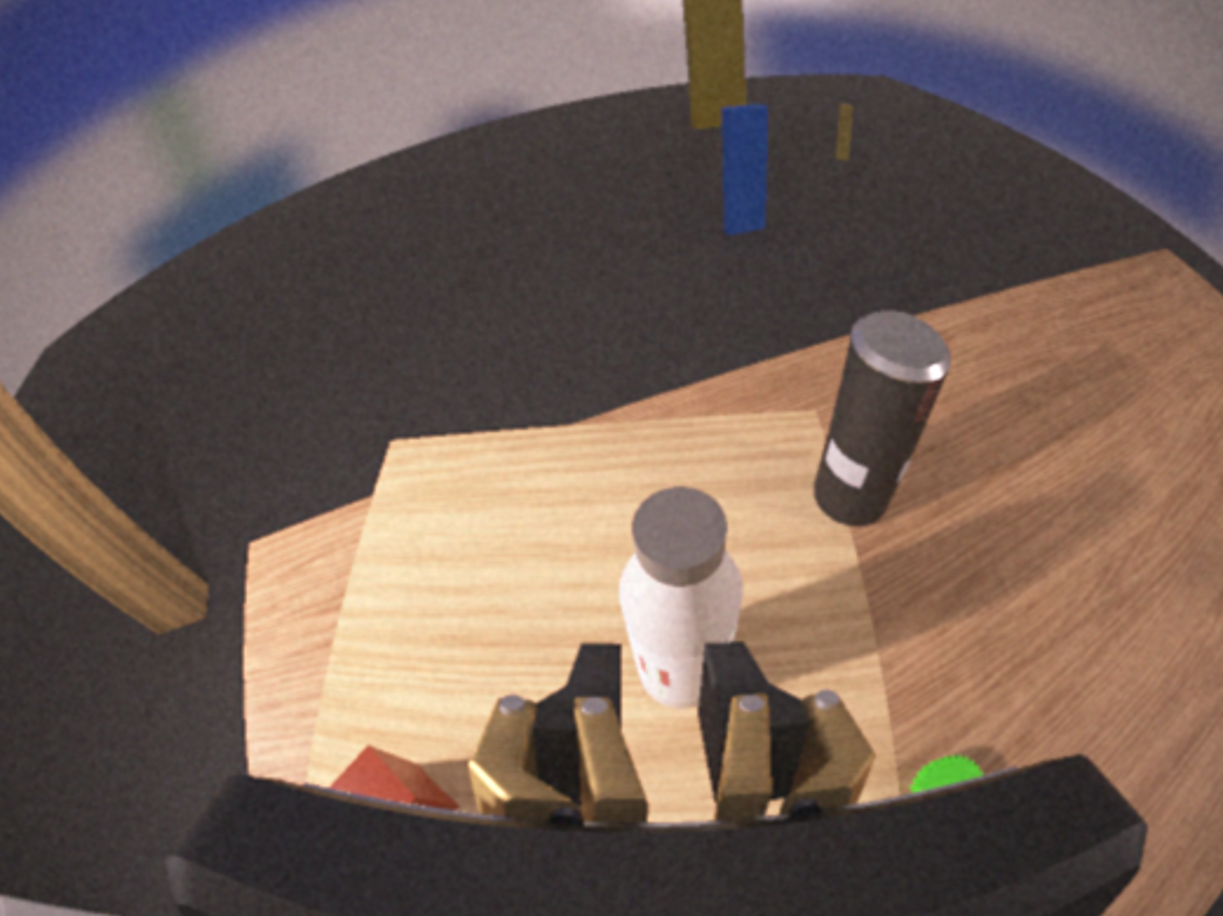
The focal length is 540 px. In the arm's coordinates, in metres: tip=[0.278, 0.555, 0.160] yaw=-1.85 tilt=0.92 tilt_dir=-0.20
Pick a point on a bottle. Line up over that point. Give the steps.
Bottle: at (684, 600)
Going straight down, the gripper lands at: (673, 764)
Offset right in the picture ≈ 0.007 m
Offset up in the picture ≈ 0.040 m
Picture right, in the arm's axes = (cos(yaw), sin(yaw)) = (cos(-1.85), sin(-1.85)) = (-0.276, -0.961)
Picture up, in the arm's axes = (-sin(yaw), cos(yaw)) = (0.961, -0.276)
Move = offset right × picture right + offset up × picture up = 0.007 × (-0.276, -0.961) + 0.040 × (0.961, -0.276) = (0.037, -0.018) m
New position = tip + move = (0.278, 0.555) + (0.037, -0.018) = (0.315, 0.537) m
Distance to move = √(0.037² + (-0.018)²) = 0.041 m
Lined up to begin with (within 0.02 m)? 0.041 ≥ 0.02, so no
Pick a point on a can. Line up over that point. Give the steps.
Can: at (879, 414)
Going straight down, the gripper lands at: (673, 764)
Offset right in the picture ≈ 0.111 m
Offset up in the picture ≈ 0.138 m
Picture right, in the arm's axes = (cos(yaw), sin(yaw)) = (cos(-1.85), sin(-1.85)) = (-0.276, -0.961)
Picture up, in the arm's axes = (-sin(yaw), cos(yaw)) = (0.961, -0.276)
Move = offset right × picture right + offset up × picture up = 0.111 × (-0.276, -0.961) + 0.138 × (0.961, -0.276) = (0.102, -0.145) m
New position = tip + move = (0.278, 0.555) + (0.102, -0.145) = (0.380, 0.410) m
Distance to move = √(0.102² + (-0.145)²) = 0.177 m
Lined up to begin with (within 0.02 m)? 0.177 ≥ 0.02, so no
